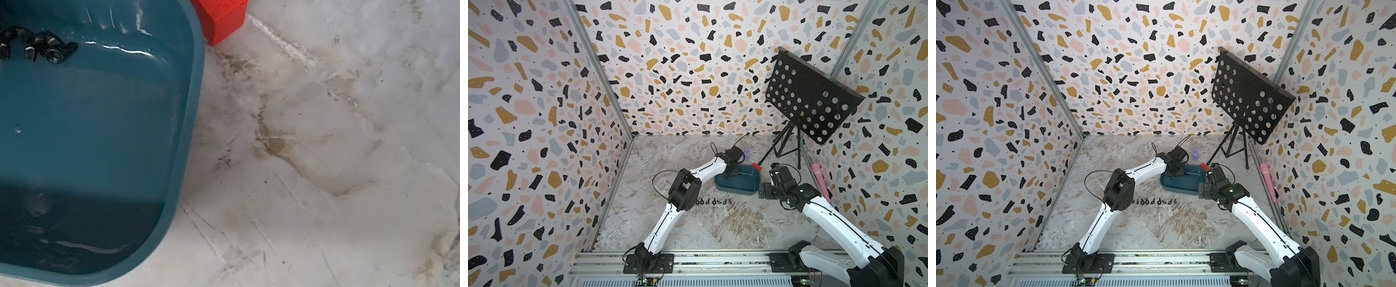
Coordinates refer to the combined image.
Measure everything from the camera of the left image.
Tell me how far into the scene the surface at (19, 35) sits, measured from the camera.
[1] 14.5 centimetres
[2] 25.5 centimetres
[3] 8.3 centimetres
[2] 25.5 centimetres
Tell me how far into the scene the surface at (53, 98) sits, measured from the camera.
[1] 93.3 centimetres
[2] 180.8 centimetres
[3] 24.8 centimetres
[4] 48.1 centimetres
[3] 24.8 centimetres
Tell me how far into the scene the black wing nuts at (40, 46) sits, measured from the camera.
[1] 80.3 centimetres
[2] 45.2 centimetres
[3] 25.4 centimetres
[3] 25.4 centimetres
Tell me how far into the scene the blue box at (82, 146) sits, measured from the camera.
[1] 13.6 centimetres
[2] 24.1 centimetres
[2] 24.1 centimetres
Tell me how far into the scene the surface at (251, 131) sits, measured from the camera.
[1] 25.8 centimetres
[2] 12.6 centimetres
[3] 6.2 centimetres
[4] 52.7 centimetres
[1] 25.8 centimetres
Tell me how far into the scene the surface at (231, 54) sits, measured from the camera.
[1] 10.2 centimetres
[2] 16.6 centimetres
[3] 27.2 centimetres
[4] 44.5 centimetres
[3] 27.2 centimetres
